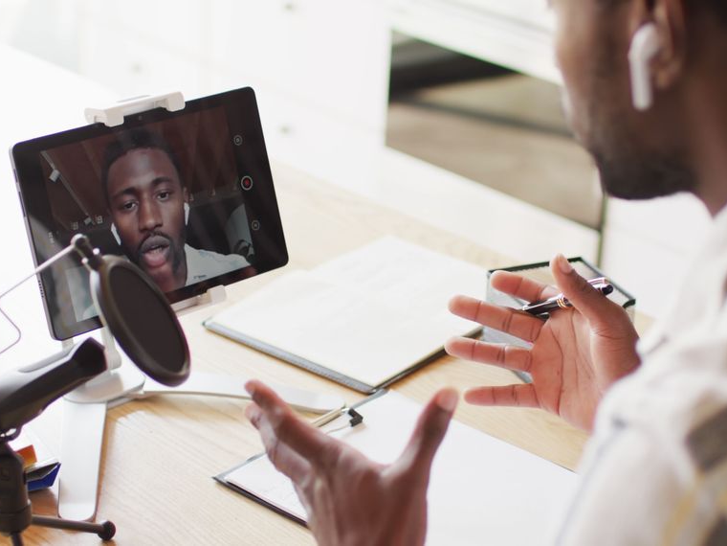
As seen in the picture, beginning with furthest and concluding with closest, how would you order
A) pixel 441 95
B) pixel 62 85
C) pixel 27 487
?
pixel 441 95 > pixel 62 85 > pixel 27 487

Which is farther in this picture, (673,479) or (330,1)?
(330,1)

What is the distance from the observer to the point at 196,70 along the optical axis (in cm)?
402

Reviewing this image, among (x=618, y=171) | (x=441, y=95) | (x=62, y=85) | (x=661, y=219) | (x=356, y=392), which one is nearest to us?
(x=618, y=171)

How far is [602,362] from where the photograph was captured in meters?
1.17

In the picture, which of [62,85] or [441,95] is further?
[441,95]

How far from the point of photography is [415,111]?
10.8 ft

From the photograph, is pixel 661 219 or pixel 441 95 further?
pixel 441 95

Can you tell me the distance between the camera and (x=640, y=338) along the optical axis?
130cm

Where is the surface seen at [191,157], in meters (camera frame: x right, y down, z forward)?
(-0.21, -0.14, 1.28)

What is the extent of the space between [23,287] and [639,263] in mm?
1778

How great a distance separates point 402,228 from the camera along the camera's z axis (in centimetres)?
174

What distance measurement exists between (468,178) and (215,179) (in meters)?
2.01

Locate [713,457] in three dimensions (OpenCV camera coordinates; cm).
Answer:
(21, 11, 61)

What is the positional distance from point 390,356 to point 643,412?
2.45ft

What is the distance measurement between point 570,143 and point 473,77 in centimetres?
37

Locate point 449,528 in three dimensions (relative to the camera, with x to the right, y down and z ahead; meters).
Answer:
(0.09, 0.26, 1.07)

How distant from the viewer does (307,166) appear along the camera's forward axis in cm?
372

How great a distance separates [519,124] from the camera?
3031 millimetres

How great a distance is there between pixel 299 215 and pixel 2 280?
484 mm

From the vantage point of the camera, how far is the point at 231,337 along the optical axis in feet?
4.72

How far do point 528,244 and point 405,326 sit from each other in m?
1.67

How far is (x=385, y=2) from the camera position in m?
3.23
